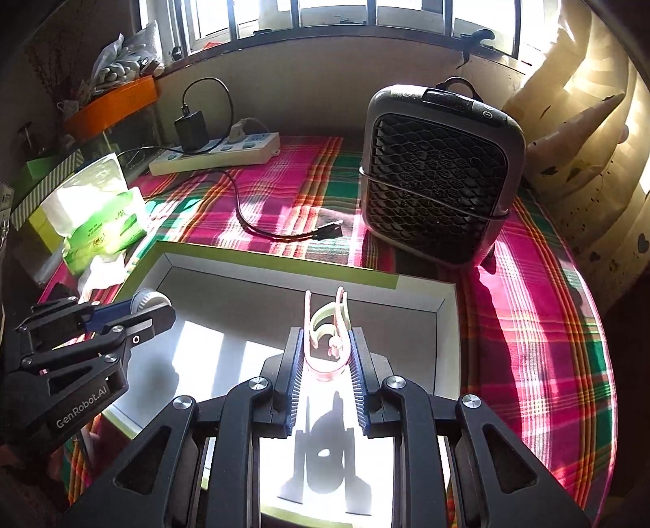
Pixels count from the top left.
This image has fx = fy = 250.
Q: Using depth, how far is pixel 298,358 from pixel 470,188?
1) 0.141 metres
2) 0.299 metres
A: 1) 0.141 metres
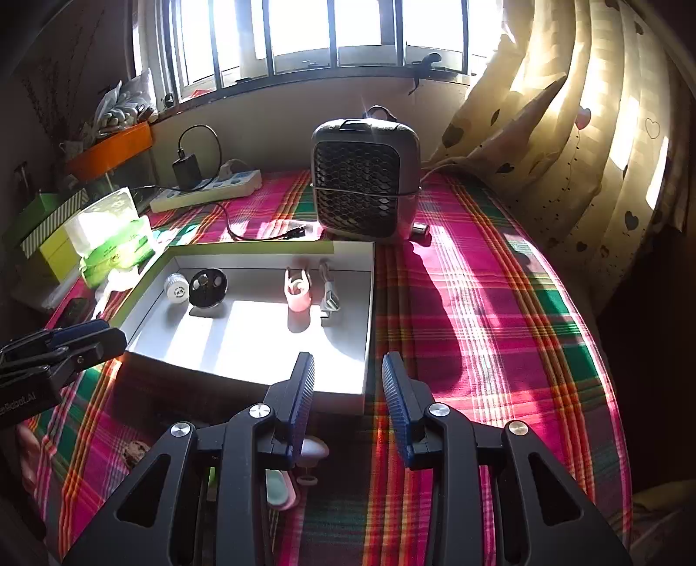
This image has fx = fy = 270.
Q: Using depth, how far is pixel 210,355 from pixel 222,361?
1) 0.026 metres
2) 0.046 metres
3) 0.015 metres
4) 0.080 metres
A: 3) 0.015 metres
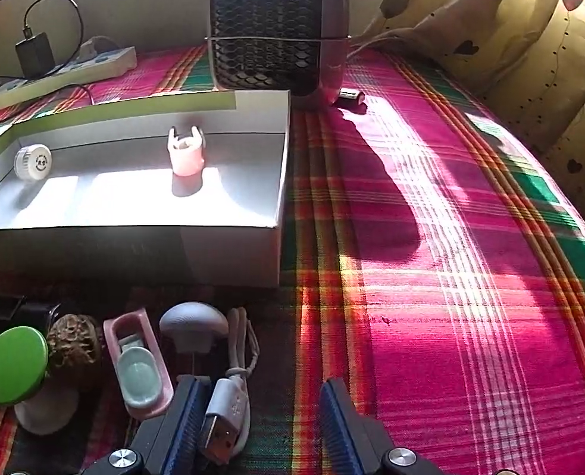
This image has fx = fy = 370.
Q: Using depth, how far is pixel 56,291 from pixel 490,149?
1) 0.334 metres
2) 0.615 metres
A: 1) 0.334 metres
